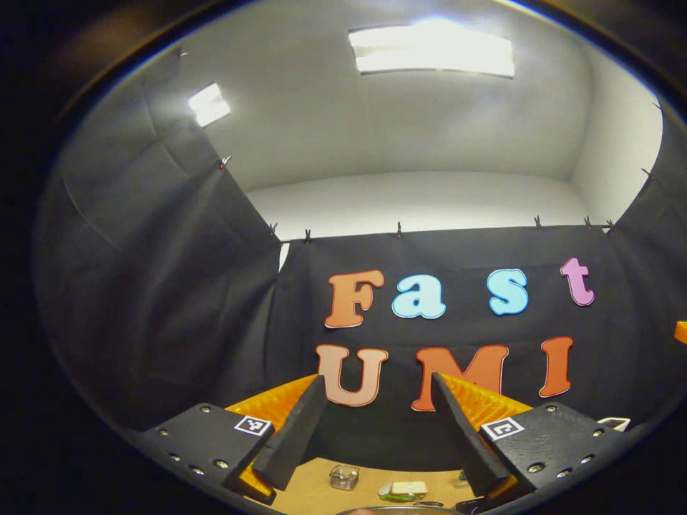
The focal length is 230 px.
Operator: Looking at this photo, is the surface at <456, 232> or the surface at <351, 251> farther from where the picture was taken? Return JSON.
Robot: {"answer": "surface at <351, 251>"}
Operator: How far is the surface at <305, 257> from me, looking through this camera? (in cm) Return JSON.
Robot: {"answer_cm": 121.8}
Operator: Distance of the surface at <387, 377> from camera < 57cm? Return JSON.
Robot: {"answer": false}
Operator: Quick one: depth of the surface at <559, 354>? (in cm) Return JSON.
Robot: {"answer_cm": 48.6}
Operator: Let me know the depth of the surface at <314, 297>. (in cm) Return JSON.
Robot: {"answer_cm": 109.8}
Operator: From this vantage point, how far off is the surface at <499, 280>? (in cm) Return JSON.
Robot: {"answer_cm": 75.9}
